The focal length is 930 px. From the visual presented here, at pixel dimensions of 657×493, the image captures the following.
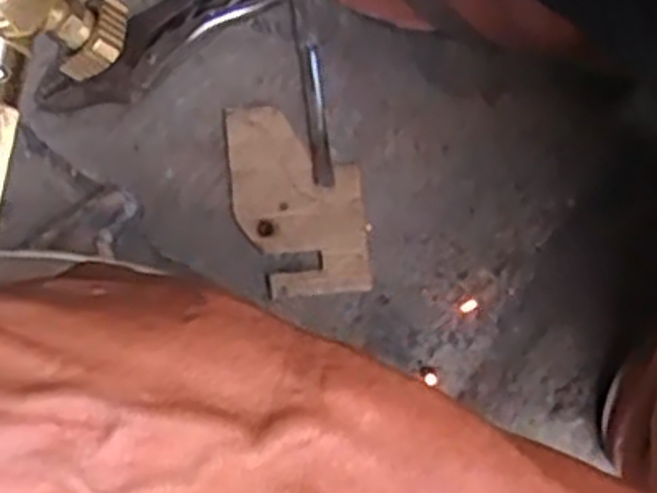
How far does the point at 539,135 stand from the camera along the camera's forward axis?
703 mm

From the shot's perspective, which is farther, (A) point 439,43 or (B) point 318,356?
(A) point 439,43

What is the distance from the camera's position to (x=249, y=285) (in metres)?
0.640

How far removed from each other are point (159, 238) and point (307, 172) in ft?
0.387

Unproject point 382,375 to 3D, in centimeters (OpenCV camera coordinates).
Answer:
(1.3, 3.0, 21.7)

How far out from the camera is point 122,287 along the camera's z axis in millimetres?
227

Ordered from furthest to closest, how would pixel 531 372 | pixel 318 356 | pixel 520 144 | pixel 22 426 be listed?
pixel 520 144, pixel 531 372, pixel 318 356, pixel 22 426

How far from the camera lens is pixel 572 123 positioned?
0.705m

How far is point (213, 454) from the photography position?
0.202 m

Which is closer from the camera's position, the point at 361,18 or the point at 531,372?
the point at 531,372

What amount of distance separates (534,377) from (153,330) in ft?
1.486

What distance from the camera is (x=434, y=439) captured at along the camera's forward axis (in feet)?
0.680

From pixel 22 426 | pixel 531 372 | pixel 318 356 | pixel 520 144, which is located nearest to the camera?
pixel 22 426

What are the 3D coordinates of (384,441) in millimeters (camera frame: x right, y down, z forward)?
(12, 43, 207)

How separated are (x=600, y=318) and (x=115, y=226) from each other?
1.107ft

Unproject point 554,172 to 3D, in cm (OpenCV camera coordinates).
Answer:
(16.4, -5.4, 68.7)

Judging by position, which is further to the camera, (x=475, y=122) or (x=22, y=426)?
(x=475, y=122)

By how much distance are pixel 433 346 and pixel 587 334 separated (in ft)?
0.335

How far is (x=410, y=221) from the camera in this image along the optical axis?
0.671 metres

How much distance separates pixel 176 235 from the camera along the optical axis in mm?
651

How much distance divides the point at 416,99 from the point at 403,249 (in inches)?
4.94

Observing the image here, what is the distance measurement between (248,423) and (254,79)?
533 mm

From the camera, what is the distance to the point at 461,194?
683 millimetres
